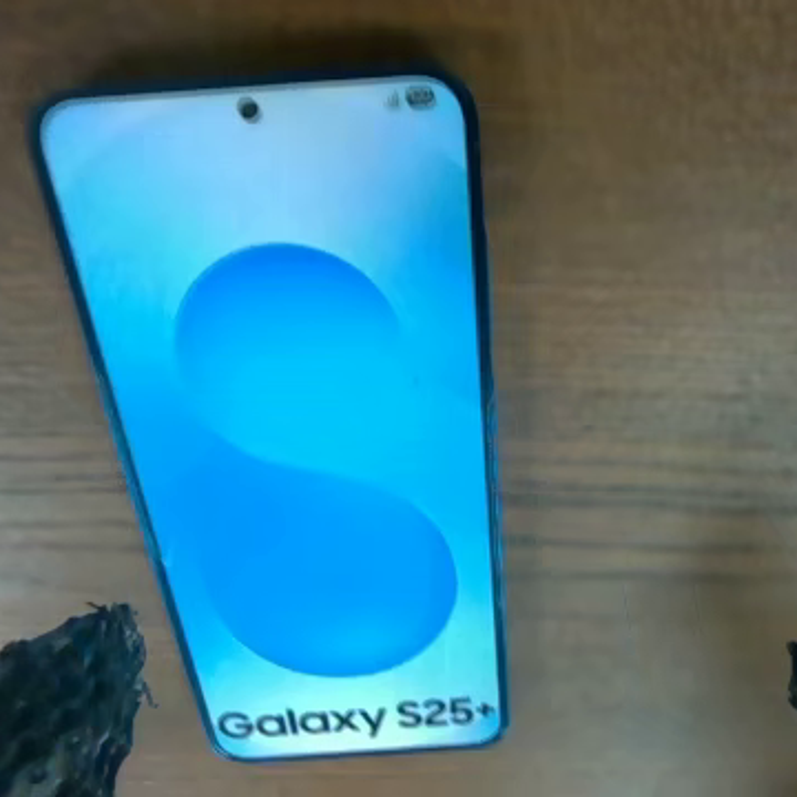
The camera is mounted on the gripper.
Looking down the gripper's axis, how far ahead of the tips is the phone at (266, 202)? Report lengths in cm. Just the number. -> 5.5
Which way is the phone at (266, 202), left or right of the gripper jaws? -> left
